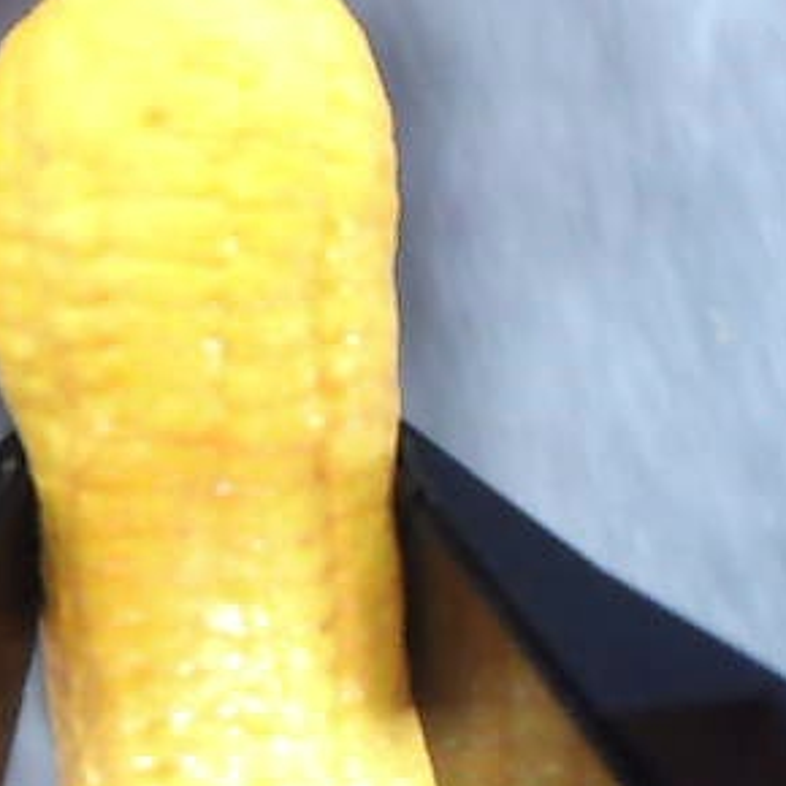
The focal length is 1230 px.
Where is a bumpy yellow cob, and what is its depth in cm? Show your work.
Position in the image: (185, 201)
Endpoints: (15, 416), (396, 388)
Apparent size = √((396 - 15)² + (416 - 388)²) = 382 px
Physical size ≈ 3.7 cm
Distance from the camera = focal length × physical size / apparent size = 1230 × 3.7 / 382 = 11.9 cm
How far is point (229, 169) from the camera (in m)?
0.110
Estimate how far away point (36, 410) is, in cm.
11.4
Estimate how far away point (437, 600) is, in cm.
11.0
